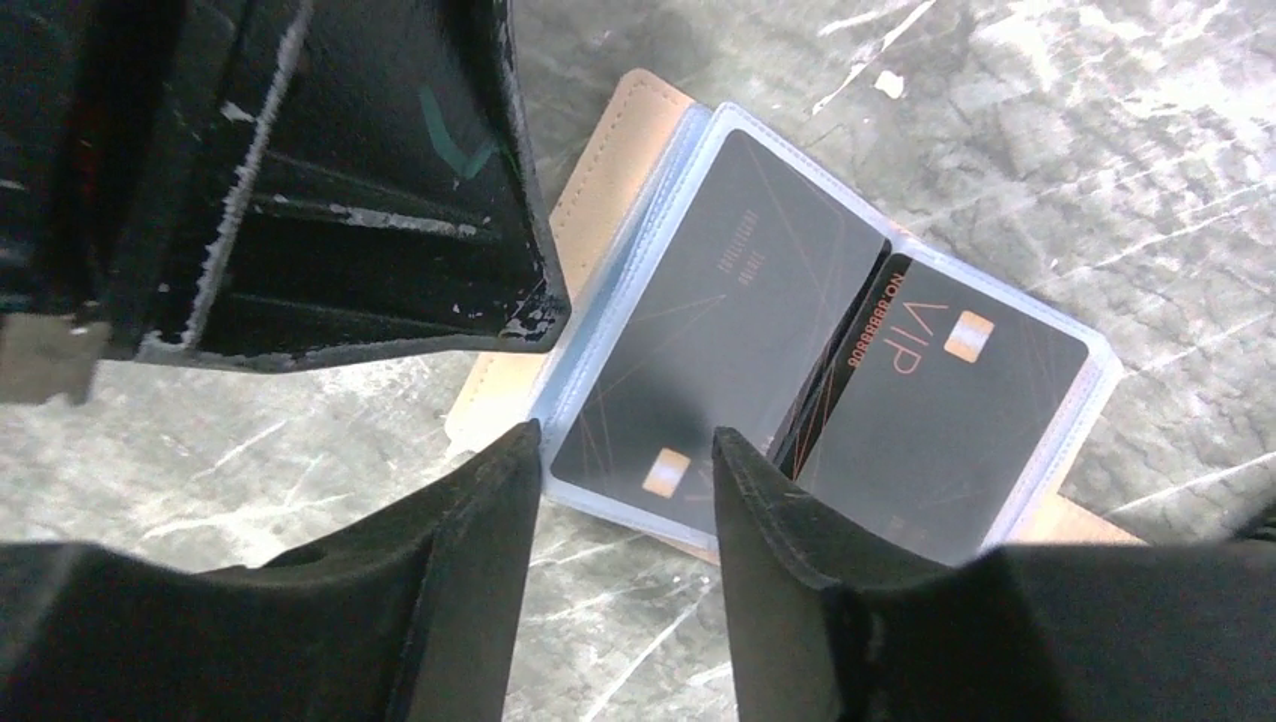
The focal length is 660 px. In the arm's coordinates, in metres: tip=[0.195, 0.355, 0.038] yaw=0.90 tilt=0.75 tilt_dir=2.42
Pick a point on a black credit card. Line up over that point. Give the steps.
Black credit card: pixel (763, 269)
Where the gripper would land: (624, 427)
Offset right in the picture ≈ 0.034 m
Offset up in the picture ≈ 0.038 m
Picture right, in the arm's axes = (cos(yaw), sin(yaw)) = (cos(0.90), sin(0.90)) = (0.622, 0.783)
Picture up, in the arm's axes = (-sin(yaw), cos(yaw)) = (-0.783, 0.622)
Move = offset right · picture right + offset up · picture up = 0.034 · (0.622, 0.783) + 0.038 · (-0.783, 0.622) = (-0.009, 0.050) m
New position = tip + move = (0.195, 0.355) + (-0.009, 0.050) = (0.186, 0.405) m
Length of the move = √((-0.009)² + 0.050²) = 0.051 m
Lined up already (within 0.02 m)? 0.051 ≥ 0.02, so no
